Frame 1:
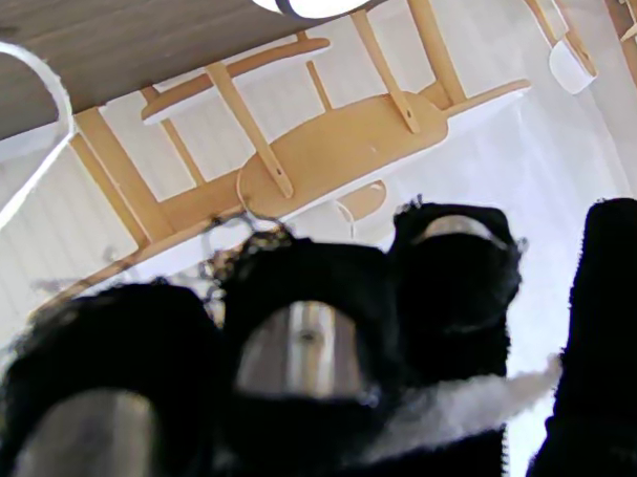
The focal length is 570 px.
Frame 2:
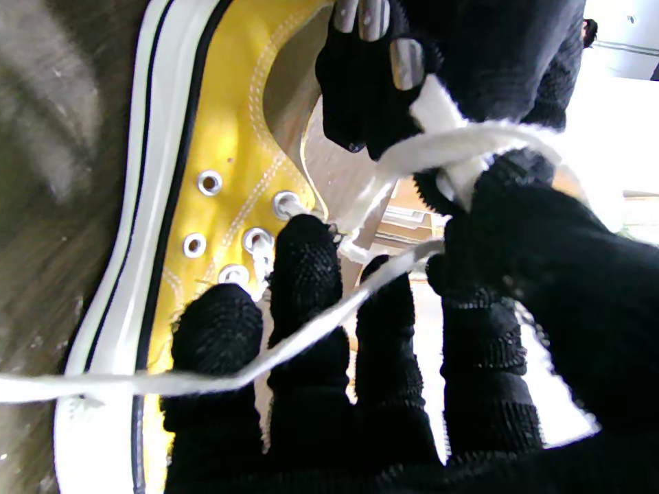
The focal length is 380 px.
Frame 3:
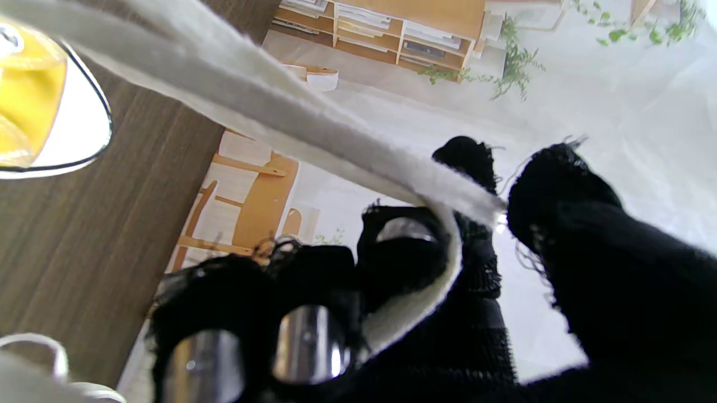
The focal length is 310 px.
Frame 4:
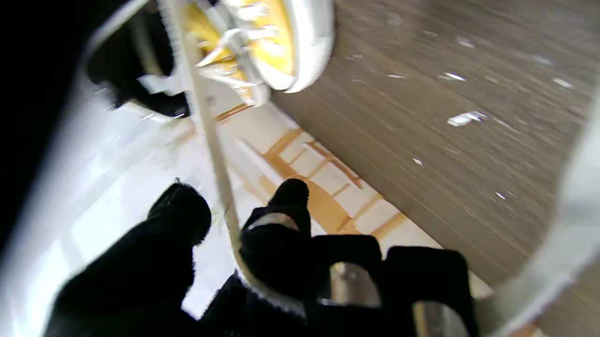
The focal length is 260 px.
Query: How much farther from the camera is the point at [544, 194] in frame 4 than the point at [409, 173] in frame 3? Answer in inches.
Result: 3.4
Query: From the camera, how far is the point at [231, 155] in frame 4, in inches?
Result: 20.9
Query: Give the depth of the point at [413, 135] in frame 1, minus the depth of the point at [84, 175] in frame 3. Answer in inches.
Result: 8.1
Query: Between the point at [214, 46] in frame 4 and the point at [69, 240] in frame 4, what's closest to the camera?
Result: point at [214, 46] in frame 4
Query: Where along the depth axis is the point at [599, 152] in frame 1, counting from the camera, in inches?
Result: 19.9
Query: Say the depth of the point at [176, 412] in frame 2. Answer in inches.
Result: 3.9
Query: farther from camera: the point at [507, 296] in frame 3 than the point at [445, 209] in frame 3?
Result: yes
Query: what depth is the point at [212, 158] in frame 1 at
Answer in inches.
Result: 16.2
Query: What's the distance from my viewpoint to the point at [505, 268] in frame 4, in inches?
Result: 11.4
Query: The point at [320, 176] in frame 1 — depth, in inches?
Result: 17.0
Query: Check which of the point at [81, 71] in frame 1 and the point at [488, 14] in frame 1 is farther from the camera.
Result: point at [488, 14] in frame 1
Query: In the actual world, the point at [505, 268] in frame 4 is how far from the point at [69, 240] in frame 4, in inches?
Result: 29.9
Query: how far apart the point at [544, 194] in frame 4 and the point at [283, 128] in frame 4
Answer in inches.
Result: 16.5
